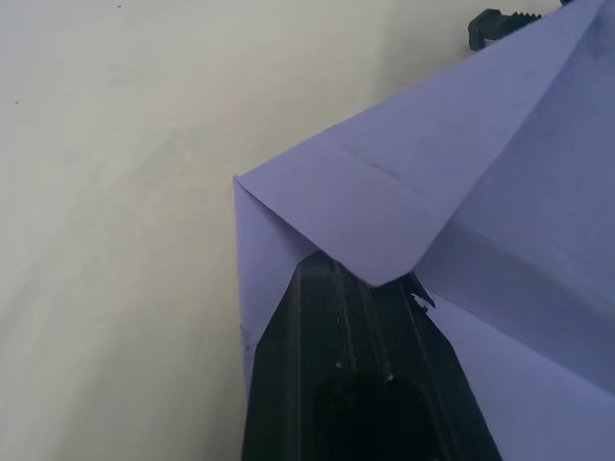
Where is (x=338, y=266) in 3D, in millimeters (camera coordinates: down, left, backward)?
(7, -6, -71)

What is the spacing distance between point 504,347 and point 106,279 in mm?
101

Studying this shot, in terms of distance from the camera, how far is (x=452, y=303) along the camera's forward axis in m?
0.093

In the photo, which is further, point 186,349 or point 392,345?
point 186,349

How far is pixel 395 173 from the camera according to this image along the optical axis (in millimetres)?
88

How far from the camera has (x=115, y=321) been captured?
0.092m

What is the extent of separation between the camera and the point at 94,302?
9.4 cm

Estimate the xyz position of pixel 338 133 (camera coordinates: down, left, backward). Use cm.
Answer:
(-2.5, -0.8, -9.6)

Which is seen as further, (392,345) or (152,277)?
(152,277)

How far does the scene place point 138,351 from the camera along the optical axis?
0.088 meters

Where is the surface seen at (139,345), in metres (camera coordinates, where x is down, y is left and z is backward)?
(0.027, 0.040, -0.089)

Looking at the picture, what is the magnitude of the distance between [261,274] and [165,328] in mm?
29

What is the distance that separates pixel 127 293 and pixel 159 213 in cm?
2.6

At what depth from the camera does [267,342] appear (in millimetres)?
63

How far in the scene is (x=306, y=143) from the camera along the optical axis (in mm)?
94

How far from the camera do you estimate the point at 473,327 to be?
9.2cm

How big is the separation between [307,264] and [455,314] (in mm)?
45

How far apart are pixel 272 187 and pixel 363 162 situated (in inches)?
0.89

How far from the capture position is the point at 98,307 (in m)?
0.094
